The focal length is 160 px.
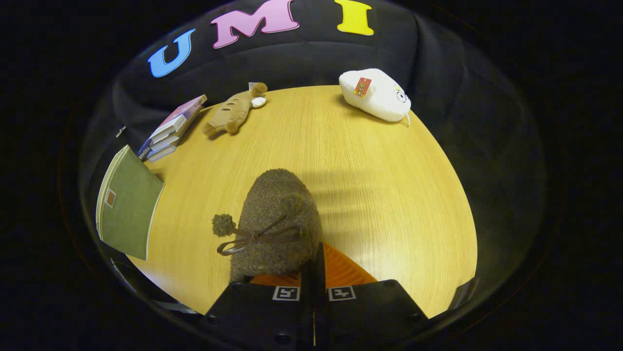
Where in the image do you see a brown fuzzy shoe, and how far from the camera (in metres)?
(275,220), 0.129 metres

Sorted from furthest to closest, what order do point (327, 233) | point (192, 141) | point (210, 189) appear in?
point (192, 141)
point (210, 189)
point (327, 233)

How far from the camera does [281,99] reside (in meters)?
0.470

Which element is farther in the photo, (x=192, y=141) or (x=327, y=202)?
(x=192, y=141)

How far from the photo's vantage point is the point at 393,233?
192 mm

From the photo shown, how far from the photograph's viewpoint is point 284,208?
0.452ft

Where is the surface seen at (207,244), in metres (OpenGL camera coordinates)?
(-0.176, -0.118, -0.197)

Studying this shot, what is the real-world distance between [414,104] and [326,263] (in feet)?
2.889

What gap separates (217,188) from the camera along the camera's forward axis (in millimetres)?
259

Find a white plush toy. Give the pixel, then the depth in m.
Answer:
[374, 95], 0.271 m

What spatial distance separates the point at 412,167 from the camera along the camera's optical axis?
0.831 ft

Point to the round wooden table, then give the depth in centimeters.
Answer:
(389, 195), 22.7 centimeters

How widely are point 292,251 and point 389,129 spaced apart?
338 mm

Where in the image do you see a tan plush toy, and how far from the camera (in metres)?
(233,112), 0.346 metres

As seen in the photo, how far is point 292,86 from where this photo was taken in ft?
1.872

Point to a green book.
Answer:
[128,204]

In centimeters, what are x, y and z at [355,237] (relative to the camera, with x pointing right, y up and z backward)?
(5.3, -8.5, -19.6)

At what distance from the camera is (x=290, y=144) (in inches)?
12.20

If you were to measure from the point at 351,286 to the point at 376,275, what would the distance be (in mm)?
133

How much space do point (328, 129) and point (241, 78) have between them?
0.539m

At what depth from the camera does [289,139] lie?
0.320 meters
